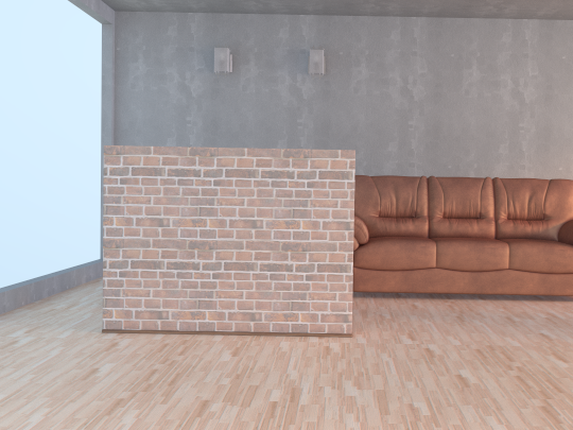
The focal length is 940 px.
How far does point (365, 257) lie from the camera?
23.6 ft

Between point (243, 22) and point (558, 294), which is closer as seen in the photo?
point (558, 294)

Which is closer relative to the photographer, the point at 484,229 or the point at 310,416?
the point at 310,416

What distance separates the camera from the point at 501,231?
7722mm

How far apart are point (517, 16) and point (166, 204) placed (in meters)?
4.71

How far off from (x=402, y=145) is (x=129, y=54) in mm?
2714

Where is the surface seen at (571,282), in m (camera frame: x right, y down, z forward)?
(2.19, 0.52, 7.12)

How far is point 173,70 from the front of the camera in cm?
899

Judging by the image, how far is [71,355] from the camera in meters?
4.67

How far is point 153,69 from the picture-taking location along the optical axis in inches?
354

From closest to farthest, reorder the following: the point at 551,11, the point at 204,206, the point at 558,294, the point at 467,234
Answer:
the point at 204,206 < the point at 558,294 < the point at 467,234 < the point at 551,11

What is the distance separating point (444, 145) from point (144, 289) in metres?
4.32

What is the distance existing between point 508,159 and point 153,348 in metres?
5.00

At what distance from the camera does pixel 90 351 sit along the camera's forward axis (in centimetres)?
476

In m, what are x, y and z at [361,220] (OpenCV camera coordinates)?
(0.58, 0.04, 7.21)

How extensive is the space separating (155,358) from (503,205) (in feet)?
13.5

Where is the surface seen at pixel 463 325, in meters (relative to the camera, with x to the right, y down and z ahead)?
(1.10, 0.69, 5.82)

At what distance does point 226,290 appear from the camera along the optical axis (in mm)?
5339

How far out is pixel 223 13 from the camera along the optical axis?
895cm

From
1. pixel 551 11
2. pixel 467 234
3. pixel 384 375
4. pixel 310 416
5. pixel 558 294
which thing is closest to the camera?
pixel 310 416

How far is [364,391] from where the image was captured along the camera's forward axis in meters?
3.88

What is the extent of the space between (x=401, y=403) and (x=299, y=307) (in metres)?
1.72

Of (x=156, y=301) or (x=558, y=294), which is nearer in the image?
(x=156, y=301)
